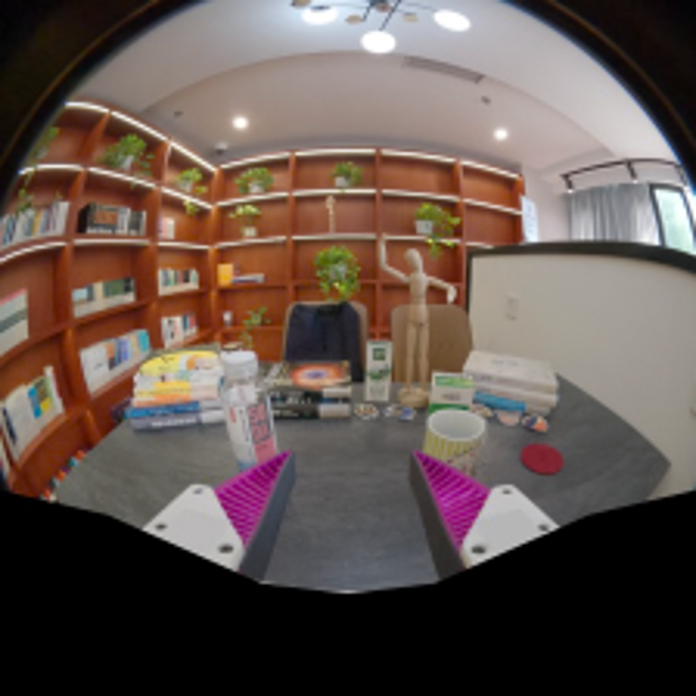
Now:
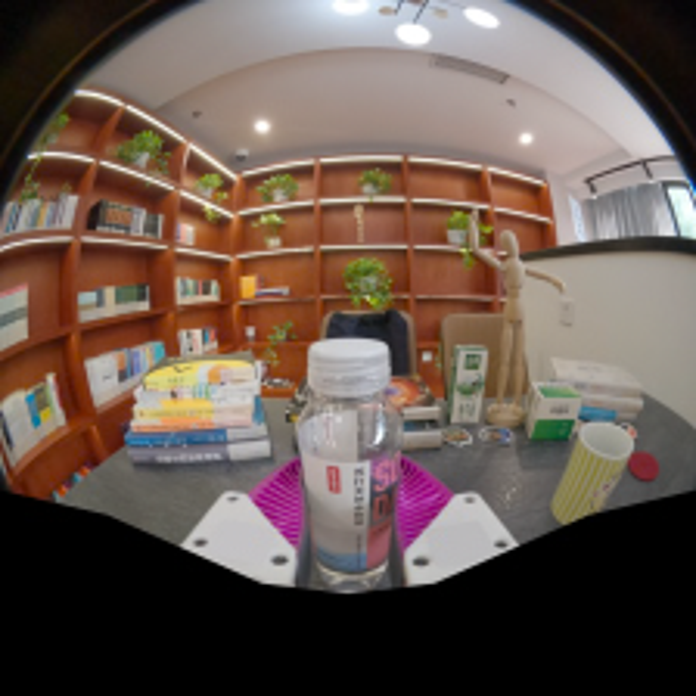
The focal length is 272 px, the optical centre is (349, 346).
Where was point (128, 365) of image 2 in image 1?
[117, 353]
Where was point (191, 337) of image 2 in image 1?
[172, 324]
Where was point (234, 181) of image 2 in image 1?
[213, 174]
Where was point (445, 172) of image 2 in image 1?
[418, 164]
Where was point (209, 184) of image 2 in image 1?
[190, 179]
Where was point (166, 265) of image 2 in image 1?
[149, 259]
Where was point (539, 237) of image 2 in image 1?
[510, 229]
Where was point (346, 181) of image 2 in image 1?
[320, 173]
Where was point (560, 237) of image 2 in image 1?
[529, 231]
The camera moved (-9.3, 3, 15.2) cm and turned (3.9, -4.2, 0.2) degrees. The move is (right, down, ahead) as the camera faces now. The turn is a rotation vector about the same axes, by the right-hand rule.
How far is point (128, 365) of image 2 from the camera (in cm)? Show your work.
In image 1: (117, 353)
Lens distortion: too large to triangulate
Estimated depth ≈ 126.1 cm
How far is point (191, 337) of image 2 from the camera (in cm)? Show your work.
In image 1: (172, 324)
Lens distortion: too large to triangulate
Estimated depth ≈ 198.5 cm
